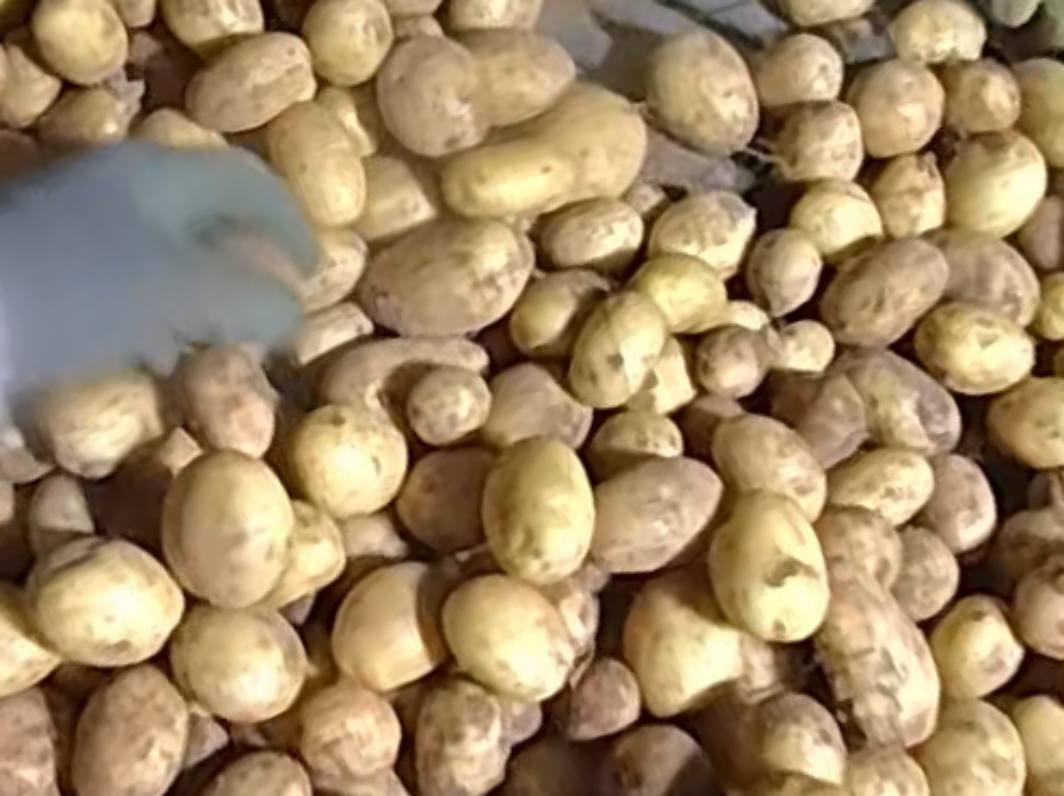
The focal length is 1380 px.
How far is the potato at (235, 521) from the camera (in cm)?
47.7
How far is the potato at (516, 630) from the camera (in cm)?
48.2
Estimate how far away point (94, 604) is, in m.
0.454
